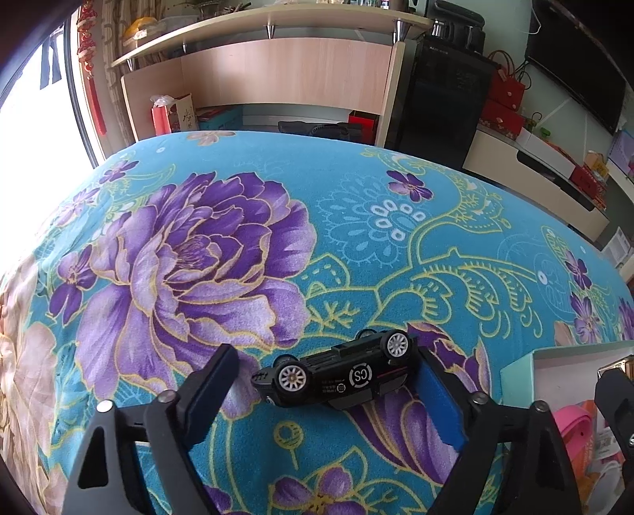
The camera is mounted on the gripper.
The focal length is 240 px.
Question: What is the distance between the camera and the spot at (400, 166)?
Answer: 0.220 meters

Question: dist the flowered blue cloth at (356, 198) to the spot at (178, 98)?
Answer: 1.313 meters

Question: Tell me the distance from the viewpoint to the black toy car at (336, 375).
Answer: 0.087 meters

Question: in the picture how much farther away the flowered blue cloth at (356, 198) is than the spot at (135, 383)
Answer: 0.092 meters

Question: Say the depth of the spot at (440, 224).
Answer: 0.178 meters

Question: So how far away from us is the spot at (178, 98) in this picture?
Answer: 0.820 meters

Question: Tell me which of the spot at (136, 411) and the spot at (464, 252) sits nearer to the lens.
Answer: The spot at (136, 411)

